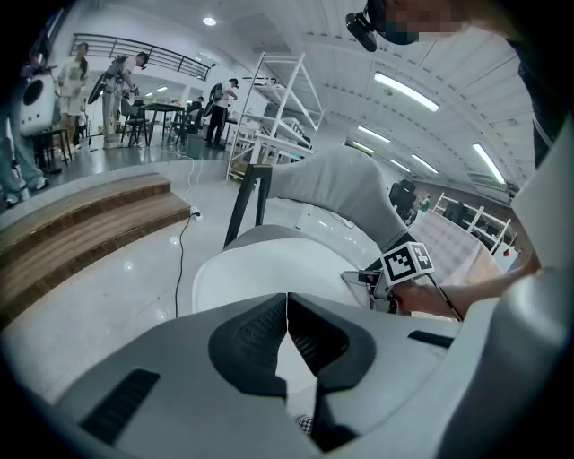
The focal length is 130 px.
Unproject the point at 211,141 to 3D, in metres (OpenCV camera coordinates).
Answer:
(-1.783, -2.075, 2.678)

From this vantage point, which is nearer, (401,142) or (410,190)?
(410,190)

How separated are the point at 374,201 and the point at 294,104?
218.6cm

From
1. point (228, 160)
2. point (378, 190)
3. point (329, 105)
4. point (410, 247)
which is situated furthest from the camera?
point (329, 105)

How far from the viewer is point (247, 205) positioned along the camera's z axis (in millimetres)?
1517

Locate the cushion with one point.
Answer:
(270, 273)

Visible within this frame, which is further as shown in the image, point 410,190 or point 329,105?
point 329,105

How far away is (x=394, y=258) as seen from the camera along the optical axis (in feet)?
0.715

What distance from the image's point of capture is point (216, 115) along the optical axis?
2.295 m

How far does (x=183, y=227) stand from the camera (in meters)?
0.890

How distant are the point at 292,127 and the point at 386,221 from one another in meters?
2.359

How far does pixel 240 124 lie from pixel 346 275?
7.249 ft

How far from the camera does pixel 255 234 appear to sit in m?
0.415

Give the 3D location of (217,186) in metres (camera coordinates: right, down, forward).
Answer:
(-0.909, -0.547, 1.653)

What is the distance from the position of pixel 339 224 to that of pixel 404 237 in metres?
1.760

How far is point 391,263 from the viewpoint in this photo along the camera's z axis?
22.0cm

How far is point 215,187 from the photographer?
1624mm

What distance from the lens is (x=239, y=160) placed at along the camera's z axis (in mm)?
1963
